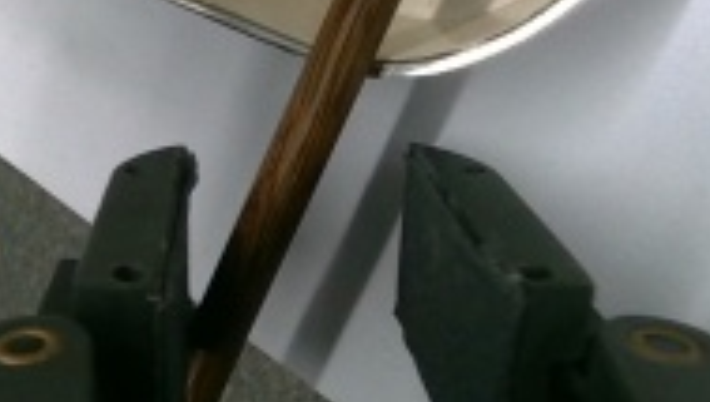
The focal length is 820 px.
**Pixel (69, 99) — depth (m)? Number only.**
0.143

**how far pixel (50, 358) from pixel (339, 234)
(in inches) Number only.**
2.5

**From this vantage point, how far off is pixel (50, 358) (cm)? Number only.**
6.2

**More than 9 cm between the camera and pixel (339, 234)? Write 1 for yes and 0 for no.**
1

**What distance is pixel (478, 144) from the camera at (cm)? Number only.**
11.1

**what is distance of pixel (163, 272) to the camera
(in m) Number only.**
0.073

